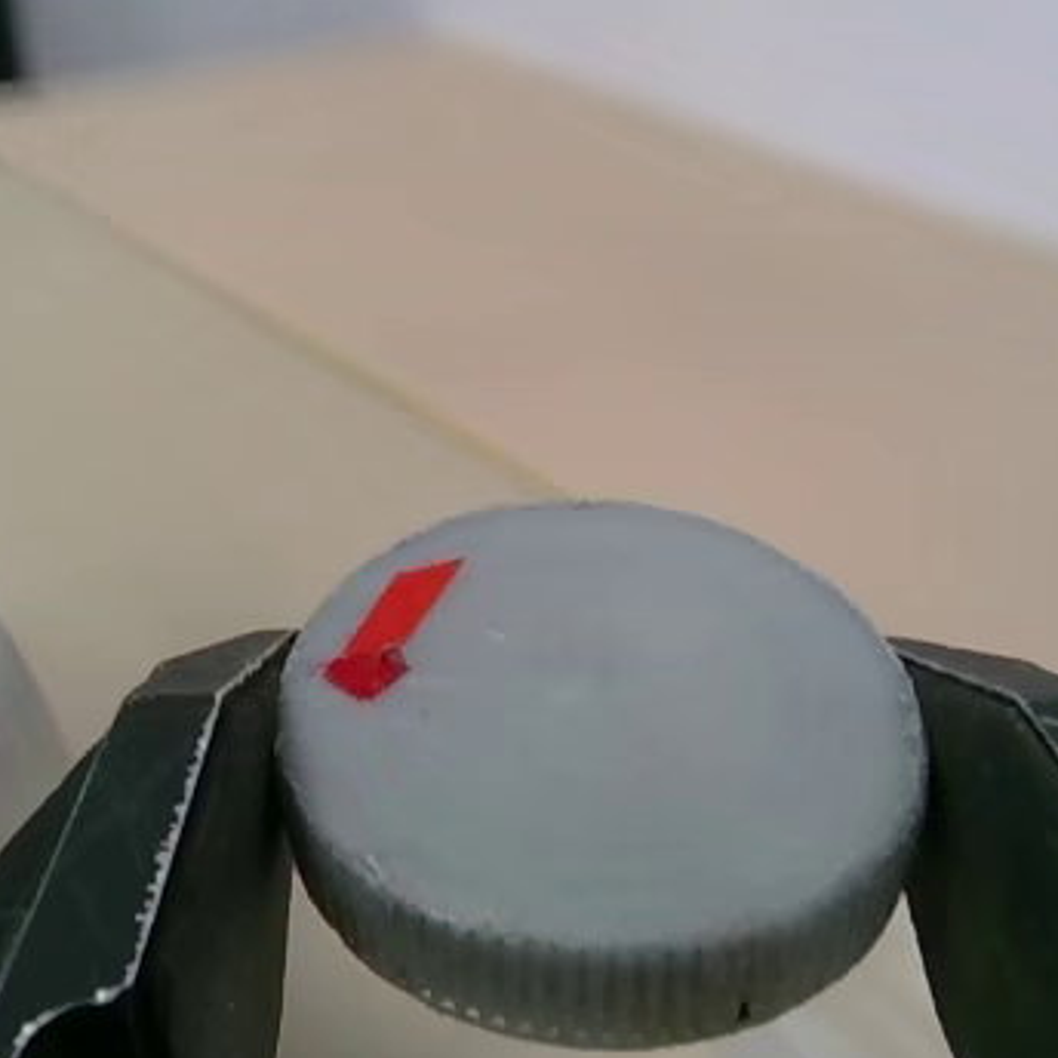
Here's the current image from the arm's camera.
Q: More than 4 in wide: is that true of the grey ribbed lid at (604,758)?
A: no
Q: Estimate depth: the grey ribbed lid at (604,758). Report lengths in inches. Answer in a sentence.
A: It's about 3.3 in away.
